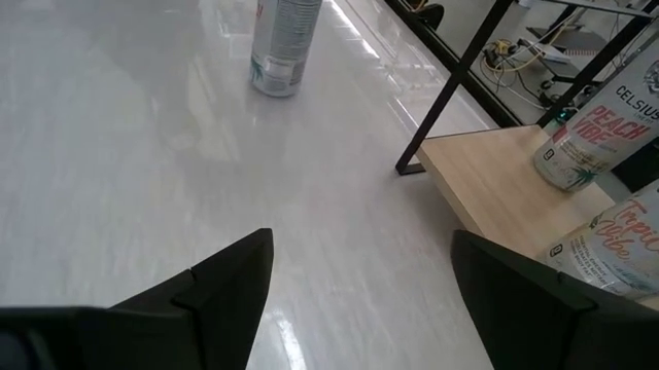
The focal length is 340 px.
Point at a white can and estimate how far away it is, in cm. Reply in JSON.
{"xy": [286, 16], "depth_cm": 30.5}
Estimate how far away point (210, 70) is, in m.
0.370
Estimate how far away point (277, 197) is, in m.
0.289
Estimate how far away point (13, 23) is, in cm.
32.2
